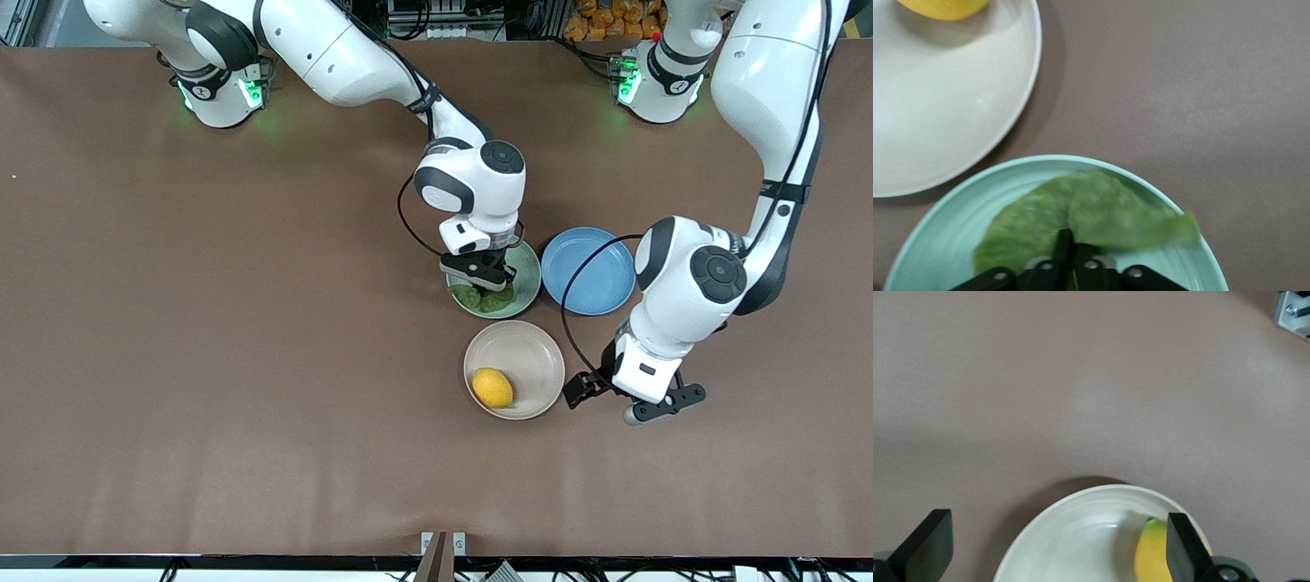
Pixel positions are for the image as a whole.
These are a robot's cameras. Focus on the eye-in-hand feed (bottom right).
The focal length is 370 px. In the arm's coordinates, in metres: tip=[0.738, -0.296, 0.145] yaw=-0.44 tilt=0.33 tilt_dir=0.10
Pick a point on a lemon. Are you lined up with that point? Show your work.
Lemon: at (1155, 577)
Going straight down, the gripper lands at: (1021, 481)
Error right in the image ≈ 0.097 m
Error up in the image ≈ -0.074 m
Image right, in the arm's axes = (cos(yaw), sin(yaw)) = (cos(-0.44), sin(-0.44)) = (0.905, -0.426)
Image up, in the arm's axes = (-sin(yaw), cos(yaw)) = (0.426, 0.905)
Move = error right × image right + error up × image up = 0.097 × (0.905, -0.426) + (-0.074) × (0.426, 0.905) = (0.056, -0.108) m
New position = tip + move = (0.738, -0.296) + (0.056, -0.108) = (0.794, -0.404) m
Length of the move = √(0.056² + (-0.108)²) = 0.122 m
Lined up (within 0.02 m)? 0.122 ≥ 0.02, so no
